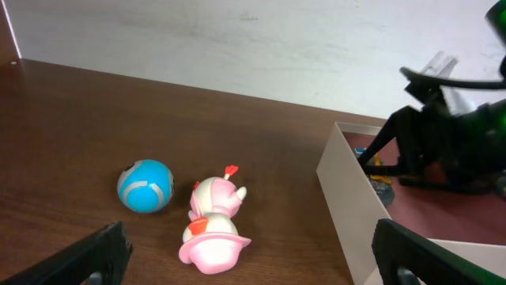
If you read the image row by row starting at the top edge, which of the pink-and-white toy or the blue ball comes up first?
Answer:
The blue ball.
In top-left-origin pixel coordinates, is the y of the pink-and-white toy minus the y of the blue ball positive or negative?
Answer:
Positive.
If one arm comes in from the left edge of the photo and another from the right, which arm is farther from the blue ball, left or right?
Answer:
Right.
